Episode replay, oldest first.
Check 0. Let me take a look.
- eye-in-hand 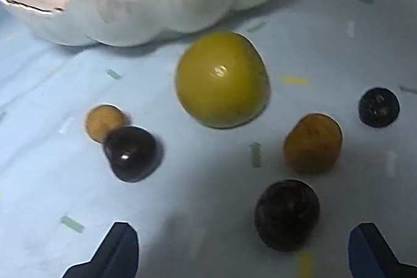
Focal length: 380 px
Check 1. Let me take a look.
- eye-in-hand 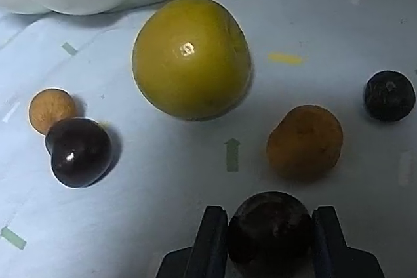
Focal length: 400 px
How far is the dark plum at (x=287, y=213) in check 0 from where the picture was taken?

~0.142 m

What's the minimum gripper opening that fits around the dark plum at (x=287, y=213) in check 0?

~0.024 m

